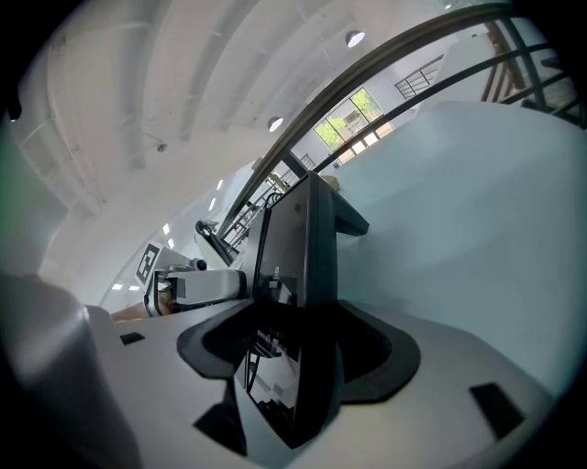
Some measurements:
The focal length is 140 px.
Taking depth into account, the spot at (x=219, y=281) and the spot at (x=329, y=179) are 311 mm apart.
Between the spot at (x=350, y=181) and the spot at (x=393, y=301), the object deeper in the scene is the spot at (x=350, y=181).
The extra depth of the spot at (x=329, y=179) over the spot at (x=393, y=214) is 169 mm.
